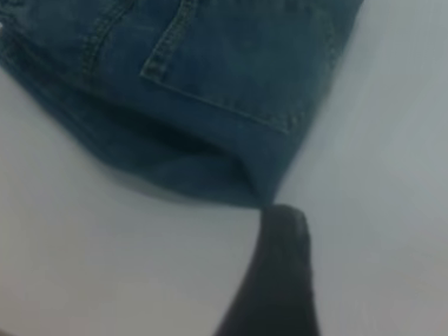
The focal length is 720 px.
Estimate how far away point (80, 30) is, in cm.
51.8
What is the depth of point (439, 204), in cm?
50.0
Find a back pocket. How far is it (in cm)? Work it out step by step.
Pixel: (254, 54)
Opposite edges: (172, 20), (329, 79)
Size in pixels = sqrt((329 - 172)**2 + (79 - 20)**2) = 168 px
Physical size ~ 12.6 cm
Distance = focal length * physical size / size in pixels = 720 * 12.6 / 168 = 54.0 cm
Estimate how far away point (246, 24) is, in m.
0.546
